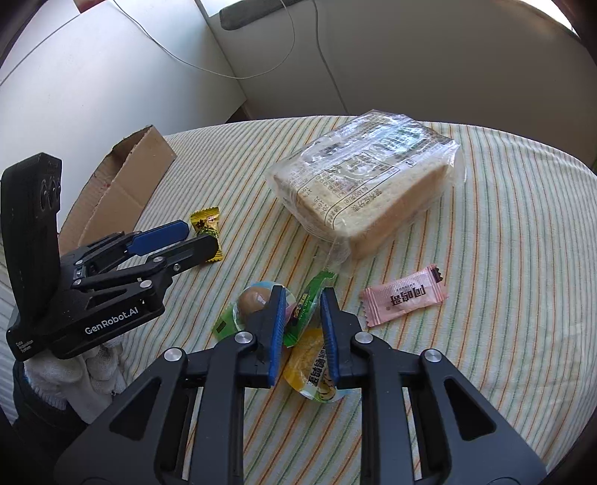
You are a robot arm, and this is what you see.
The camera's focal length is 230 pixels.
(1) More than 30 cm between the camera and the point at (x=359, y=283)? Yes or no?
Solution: No
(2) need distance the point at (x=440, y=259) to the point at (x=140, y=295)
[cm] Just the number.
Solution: 16.8
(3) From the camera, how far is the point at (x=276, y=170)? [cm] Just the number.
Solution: 15.3
